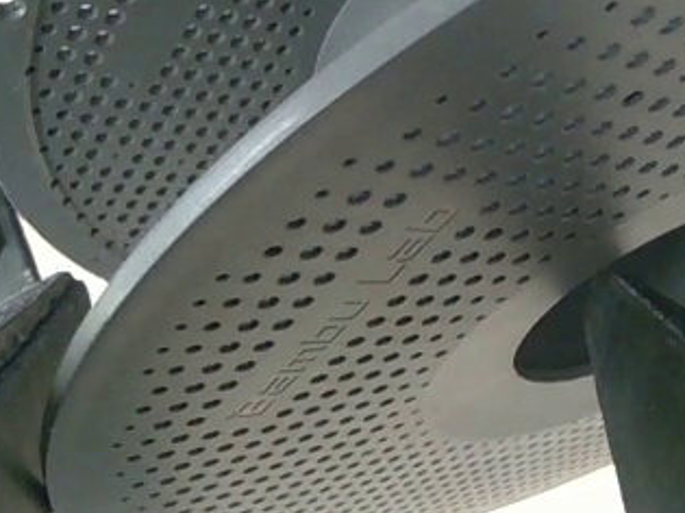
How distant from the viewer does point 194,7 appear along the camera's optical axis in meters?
0.172

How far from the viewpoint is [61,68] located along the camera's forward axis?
0.173 m

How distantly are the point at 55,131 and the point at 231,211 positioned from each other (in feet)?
0.340

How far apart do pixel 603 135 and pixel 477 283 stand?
27 millimetres

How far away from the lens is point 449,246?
0.111 metres

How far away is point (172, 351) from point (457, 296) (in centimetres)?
3.7

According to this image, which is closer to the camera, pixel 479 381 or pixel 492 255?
pixel 492 255

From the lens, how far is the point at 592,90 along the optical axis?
9.5cm

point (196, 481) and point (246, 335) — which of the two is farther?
point (196, 481)

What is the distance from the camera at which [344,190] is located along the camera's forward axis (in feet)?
0.316

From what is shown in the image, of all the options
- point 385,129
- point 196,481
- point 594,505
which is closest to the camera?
point 385,129

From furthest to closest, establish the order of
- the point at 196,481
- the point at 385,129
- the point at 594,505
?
the point at 594,505 > the point at 196,481 > the point at 385,129

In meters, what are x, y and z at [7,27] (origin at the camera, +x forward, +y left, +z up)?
(0.163, 0.059, 0.040)

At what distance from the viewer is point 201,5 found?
0.563 ft

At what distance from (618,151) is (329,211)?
35 millimetres

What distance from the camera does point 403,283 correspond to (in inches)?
4.52

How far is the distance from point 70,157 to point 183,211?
0.105m

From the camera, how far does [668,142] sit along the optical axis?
10.8 cm

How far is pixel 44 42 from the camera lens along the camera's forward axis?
0.552 feet

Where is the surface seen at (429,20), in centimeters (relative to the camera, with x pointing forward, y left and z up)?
(8.2, -0.8, 2.1)

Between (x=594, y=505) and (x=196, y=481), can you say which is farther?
(x=594, y=505)

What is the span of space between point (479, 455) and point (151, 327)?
87 mm

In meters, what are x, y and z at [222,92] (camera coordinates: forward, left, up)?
(0.188, 0.024, 0.033)
